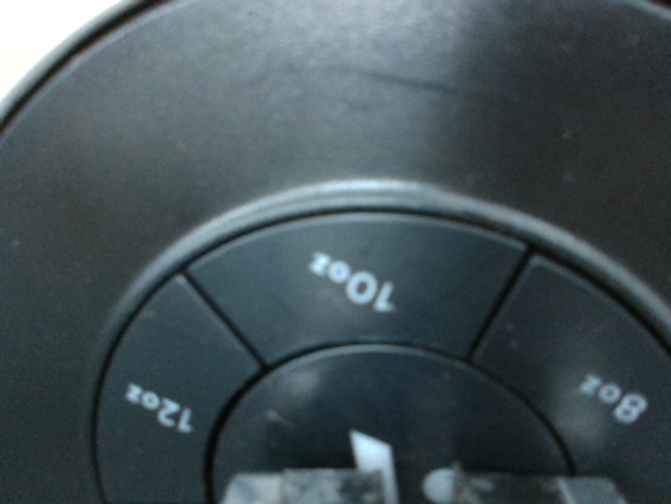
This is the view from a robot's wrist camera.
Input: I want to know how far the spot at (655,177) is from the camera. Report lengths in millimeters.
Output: 52
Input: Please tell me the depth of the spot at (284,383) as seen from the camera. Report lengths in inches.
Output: 2.6
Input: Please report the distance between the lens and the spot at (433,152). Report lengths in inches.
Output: 2.2
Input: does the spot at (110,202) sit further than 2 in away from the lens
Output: Yes
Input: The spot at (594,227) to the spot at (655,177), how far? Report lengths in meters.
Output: 0.006
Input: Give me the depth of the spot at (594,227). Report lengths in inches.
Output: 2.1
